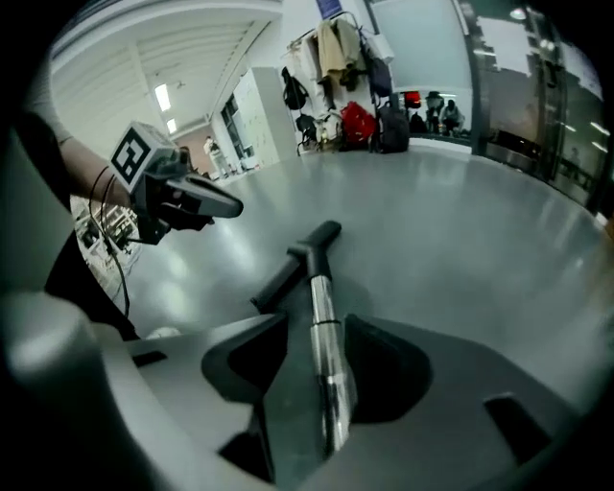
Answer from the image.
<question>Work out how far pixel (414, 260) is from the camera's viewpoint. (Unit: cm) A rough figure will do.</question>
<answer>Estimated at 25 centimetres.</answer>
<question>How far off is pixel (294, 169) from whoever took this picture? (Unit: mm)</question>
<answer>Roughly 1146 millimetres.</answer>
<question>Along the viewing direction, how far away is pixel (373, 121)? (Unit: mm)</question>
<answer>1023 millimetres.</answer>
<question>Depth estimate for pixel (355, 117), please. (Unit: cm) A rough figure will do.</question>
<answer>The depth is 100 centimetres.</answer>
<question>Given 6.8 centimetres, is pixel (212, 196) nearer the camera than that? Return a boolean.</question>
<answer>False</answer>
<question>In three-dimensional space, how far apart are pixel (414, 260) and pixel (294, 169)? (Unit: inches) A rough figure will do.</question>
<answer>Straight line: 46 inches.</answer>
